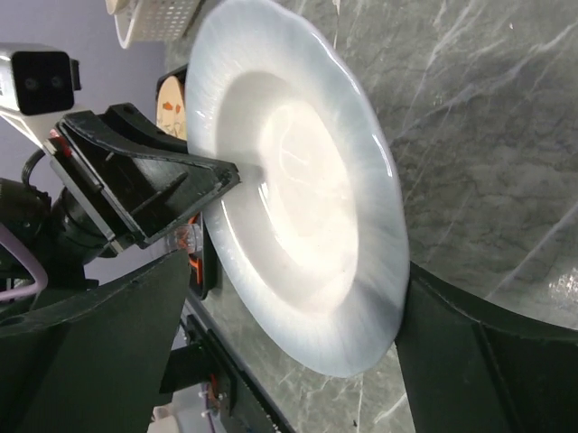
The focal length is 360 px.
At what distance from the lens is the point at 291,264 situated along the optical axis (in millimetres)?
214

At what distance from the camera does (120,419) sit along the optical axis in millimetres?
94

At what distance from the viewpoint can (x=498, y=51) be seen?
0.174 m

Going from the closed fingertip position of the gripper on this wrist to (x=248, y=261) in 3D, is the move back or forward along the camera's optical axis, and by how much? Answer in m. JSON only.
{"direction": "forward", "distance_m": 0.078}

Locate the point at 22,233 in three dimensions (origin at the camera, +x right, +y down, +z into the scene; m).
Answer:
(-0.209, 0.014, 0.268)

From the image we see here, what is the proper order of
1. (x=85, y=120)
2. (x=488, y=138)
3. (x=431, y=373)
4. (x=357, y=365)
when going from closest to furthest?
(x=431, y=373)
(x=357, y=365)
(x=488, y=138)
(x=85, y=120)

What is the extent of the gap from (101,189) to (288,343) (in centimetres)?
16.0

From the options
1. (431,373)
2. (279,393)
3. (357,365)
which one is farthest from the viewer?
(279,393)

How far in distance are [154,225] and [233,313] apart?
28.6 cm

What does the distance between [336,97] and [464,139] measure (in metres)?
0.116

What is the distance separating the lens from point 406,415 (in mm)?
246

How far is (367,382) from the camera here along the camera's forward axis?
27.6cm

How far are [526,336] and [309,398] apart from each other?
333 mm

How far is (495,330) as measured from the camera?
6.8 centimetres

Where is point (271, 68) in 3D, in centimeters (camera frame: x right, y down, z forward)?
(-1.0, -5.7, 13.8)

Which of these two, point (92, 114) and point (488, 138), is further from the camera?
point (92, 114)

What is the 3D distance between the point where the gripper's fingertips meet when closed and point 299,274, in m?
0.061

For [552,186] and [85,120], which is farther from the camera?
[85,120]

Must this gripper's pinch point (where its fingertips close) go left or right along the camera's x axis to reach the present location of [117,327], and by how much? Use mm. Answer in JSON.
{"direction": "left", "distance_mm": 41}

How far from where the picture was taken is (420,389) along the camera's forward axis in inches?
4.06

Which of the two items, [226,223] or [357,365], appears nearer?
[357,365]

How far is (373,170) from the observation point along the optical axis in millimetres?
105

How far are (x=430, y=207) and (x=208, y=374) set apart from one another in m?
0.483

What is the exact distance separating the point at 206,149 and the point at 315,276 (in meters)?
0.105

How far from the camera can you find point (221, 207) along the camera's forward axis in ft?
0.774

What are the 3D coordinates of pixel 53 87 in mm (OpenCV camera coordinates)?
(-170, -90, 247)

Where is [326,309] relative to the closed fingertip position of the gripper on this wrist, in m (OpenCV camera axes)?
(0.020, 0.028, 0.022)
